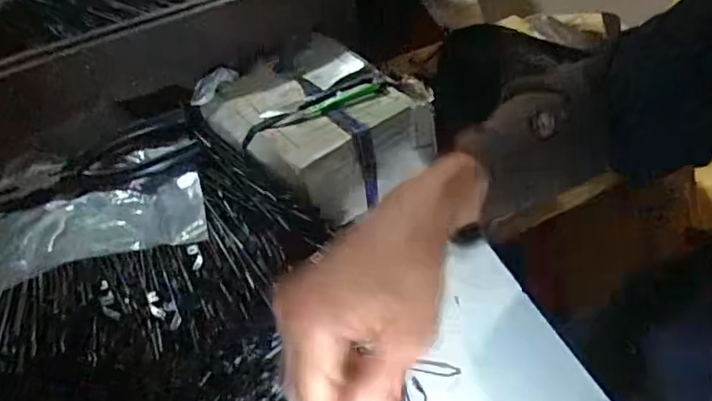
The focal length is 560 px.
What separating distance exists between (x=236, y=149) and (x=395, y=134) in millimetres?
126

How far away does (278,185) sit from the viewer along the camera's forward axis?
403mm

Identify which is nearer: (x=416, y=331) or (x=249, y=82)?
(x=416, y=331)

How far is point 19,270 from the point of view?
372mm

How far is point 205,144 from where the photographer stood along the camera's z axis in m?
0.445

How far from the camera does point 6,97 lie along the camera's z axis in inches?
18.21

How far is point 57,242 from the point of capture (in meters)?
0.377

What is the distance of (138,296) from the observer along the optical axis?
1.151 feet

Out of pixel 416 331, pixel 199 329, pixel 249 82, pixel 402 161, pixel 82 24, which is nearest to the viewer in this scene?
pixel 416 331

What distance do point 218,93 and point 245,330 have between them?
0.228 metres

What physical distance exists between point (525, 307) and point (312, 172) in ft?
0.563

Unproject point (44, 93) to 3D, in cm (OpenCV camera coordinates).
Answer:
(-25.8, -8.9, 46.5)

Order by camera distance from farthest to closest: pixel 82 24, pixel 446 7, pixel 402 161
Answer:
pixel 446 7 > pixel 82 24 > pixel 402 161

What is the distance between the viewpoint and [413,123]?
1.364ft

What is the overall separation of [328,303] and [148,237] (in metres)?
0.186

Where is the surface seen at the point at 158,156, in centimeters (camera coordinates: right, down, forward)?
(-15.6, -3.5, 44.5)

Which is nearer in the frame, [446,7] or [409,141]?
[409,141]

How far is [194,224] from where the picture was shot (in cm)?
39.3

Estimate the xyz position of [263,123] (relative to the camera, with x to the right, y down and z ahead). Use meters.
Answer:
(-0.072, -0.060, 0.440)

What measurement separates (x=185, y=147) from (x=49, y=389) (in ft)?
0.653

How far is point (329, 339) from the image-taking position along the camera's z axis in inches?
9.66

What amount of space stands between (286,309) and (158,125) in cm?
26.4

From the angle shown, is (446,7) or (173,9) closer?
(173,9)
